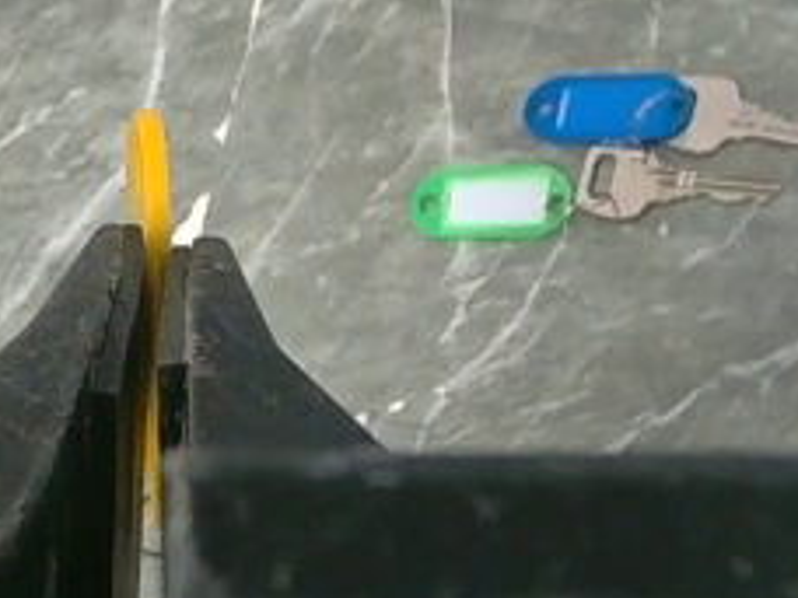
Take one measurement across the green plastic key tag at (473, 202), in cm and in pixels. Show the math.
Physical size ~ 4.8 cm
Opposite edges: (411, 202), (572, 202)
Size in the image = 572 - 411 = 161 px
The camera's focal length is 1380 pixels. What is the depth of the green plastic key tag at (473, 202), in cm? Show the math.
Depth = focal length * physical size / size in the image = 1380 * 4.8 / 161 = 41.1 cm
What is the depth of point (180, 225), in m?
0.450
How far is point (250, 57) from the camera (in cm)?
47.3
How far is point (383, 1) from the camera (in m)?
0.459
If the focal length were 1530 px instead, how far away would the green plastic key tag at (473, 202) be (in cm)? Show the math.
Depth = focal length * physical size / size in the image = 1530 * 4.8 / 161 = 45.6 cm
